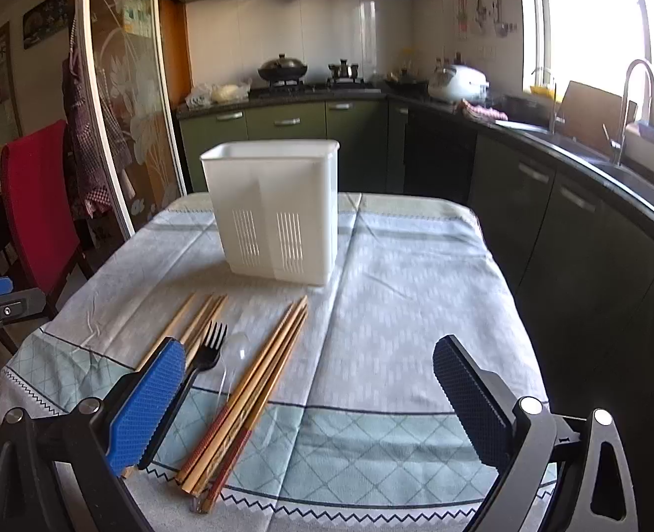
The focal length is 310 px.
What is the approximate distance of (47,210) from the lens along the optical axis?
77.1cm

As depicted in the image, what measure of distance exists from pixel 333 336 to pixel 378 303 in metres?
0.070

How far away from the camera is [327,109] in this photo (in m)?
1.645

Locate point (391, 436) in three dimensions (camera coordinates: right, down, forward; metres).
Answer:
(0.053, 0.136, 0.215)

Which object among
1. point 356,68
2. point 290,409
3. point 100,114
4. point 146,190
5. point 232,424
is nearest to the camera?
point 232,424

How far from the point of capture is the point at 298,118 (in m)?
1.650

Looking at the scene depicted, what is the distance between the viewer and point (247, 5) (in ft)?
5.040

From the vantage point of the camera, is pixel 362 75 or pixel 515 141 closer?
pixel 515 141

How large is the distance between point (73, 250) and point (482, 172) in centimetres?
171.8

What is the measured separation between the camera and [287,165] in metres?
0.276

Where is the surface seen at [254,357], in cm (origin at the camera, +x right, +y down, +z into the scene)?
(-7.0, 8.9, 28.3)

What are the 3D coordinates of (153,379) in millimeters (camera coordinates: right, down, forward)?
(-56, 38, 84)

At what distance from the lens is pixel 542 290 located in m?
0.777

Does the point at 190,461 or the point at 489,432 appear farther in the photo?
the point at 190,461

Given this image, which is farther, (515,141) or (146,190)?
(146,190)

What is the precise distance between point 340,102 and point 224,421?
1.793 metres

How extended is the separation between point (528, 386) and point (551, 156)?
72.7cm

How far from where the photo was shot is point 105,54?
663 mm

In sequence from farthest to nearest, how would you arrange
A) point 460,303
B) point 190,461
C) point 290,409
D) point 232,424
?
point 460,303
point 290,409
point 232,424
point 190,461

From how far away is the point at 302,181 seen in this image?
0.283 metres

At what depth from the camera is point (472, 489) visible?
16.7 cm

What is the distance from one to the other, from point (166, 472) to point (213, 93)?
78.87 inches

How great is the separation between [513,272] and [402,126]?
41.57 inches
